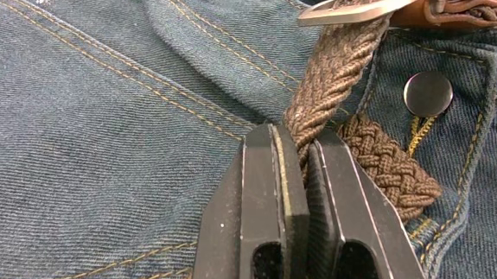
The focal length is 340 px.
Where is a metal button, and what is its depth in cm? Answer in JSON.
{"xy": [429, 91], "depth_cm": 10.7}
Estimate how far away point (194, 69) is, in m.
0.135
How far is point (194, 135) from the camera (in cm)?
11.6
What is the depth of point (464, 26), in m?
0.101
